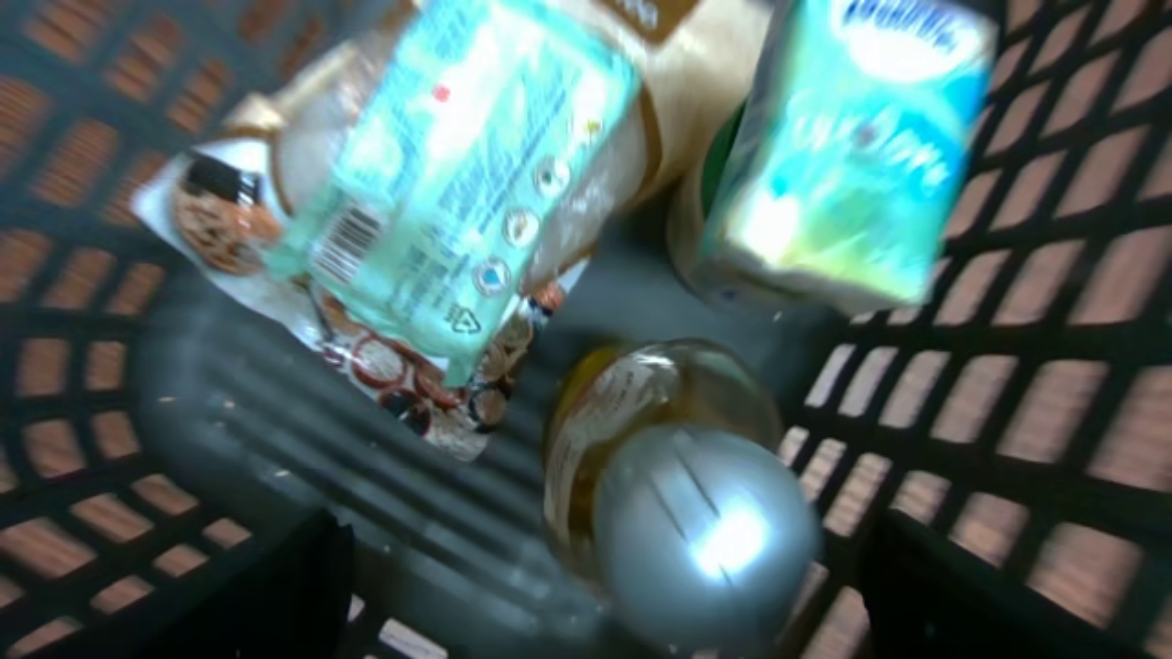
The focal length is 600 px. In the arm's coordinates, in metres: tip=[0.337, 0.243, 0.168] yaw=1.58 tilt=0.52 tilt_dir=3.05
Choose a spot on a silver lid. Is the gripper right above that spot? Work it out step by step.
Silver lid: at (705, 522)
Spot straight below the gripper: (581, 541)
Error right in the image ≈ 0.015 m
Error up in the image ≈ 0.008 m
Image right, in the arm's axes = (cos(yaw), sin(yaw)) = (cos(1.58), sin(1.58)) = (-0.009, 1.000)
Image up, in the arm's axes = (-sin(yaw), cos(yaw)) = (-1.000, -0.009)
Move = error right × image right + error up × image up = 0.015 × (-0.009, 1.000) + 0.008 × (-1.000, -0.009) = (-0.008, 0.015) m
New position = tip + move = (0.337, 0.243) + (-0.008, 0.015) = (0.329, 0.258) m
Length of the move = √((-0.008)² + 0.015²) = 0.017 m
Lined up (within 0.02 m)? 0.017 < 0.02, so yes
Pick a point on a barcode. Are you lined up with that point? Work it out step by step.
Barcode: at (352, 237)
Spot straight below the gripper: (581, 541)
Error right in the image ≈ -0.070 m
Error up in the image ≈ 0.070 m
Image right, in the arm's axes = (cos(yaw), sin(yaw)) = (cos(1.58), sin(1.58)) = (-0.009, 1.000)
Image up, in the arm's axes = (-sin(yaw), cos(yaw)) = (-1.000, -0.009)
Move = error right × image right + error up × image up = -0.070 × (-0.009, 1.000) + 0.070 × (-1.000, -0.009) = (-0.069, -0.071) m
New position = tip + move = (0.337, 0.243) + (-0.069, -0.071) = (0.268, 0.172) m
Length of the move = √((-0.069)² + (-0.071)²) = 0.099 m
Lined up (within 0.02 m)? 0.099 ≥ 0.02, so no
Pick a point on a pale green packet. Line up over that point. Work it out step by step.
Pale green packet: at (495, 110)
Spot straight below the gripper: (581, 541)
Error right in the image ≈ -0.024 m
Error up in the image ≈ 0.108 m
Image right, in the arm's axes = (cos(yaw), sin(yaw)) = (cos(1.58), sin(1.58)) = (-0.009, 1.000)
Image up, in the arm's axes = (-sin(yaw), cos(yaw)) = (-1.000, -0.009)
Move = error right × image right + error up × image up = -0.024 × (-0.009, 1.000) + 0.108 × (-1.000, -0.009) = (-0.108, -0.025) m
New position = tip + move = (0.337, 0.243) + (-0.108, -0.025) = (0.229, 0.218) m
Length of the move = √((-0.108)² + (-0.025)²) = 0.111 m
Lined up before moving (within 0.02 m)? 0.111 ≥ 0.02, so no
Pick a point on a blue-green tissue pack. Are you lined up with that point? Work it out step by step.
Blue-green tissue pack: at (845, 167)
Spot straight below the gripper: (581, 541)
Error right in the image ≈ 0.063 m
Error up in the image ≈ 0.075 m
Image right, in the arm's axes = (cos(yaw), sin(yaw)) = (cos(1.58), sin(1.58)) = (-0.009, 1.000)
Image up, in the arm's axes = (-sin(yaw), cos(yaw)) = (-1.000, -0.009)
Move = error right × image right + error up × image up = 0.063 × (-0.009, 1.000) + 0.075 × (-1.000, -0.009) = (-0.076, 0.062) m
New position = tip + move = (0.337, 0.243) + (-0.076, 0.062) = (0.261, 0.305) m
Length of the move = √((-0.076)² + 0.062²) = 0.098 m
Lined up (within 0.02 m)? 0.098 ≥ 0.02, so no
